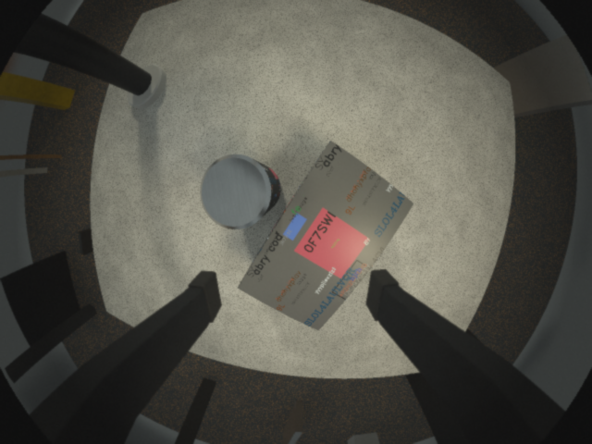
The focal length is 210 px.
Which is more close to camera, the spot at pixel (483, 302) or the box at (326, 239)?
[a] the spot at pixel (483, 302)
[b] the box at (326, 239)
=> [b]
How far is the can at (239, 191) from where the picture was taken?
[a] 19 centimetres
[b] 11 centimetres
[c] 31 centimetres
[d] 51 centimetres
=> [a]
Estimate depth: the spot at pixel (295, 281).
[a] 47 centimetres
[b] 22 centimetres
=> [b]
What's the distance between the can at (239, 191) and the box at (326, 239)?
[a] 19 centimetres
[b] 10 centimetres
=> [b]
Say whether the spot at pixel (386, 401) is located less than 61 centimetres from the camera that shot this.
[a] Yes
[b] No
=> [b]
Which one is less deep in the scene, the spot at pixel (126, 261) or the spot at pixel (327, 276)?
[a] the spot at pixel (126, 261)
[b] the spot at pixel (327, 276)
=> [b]
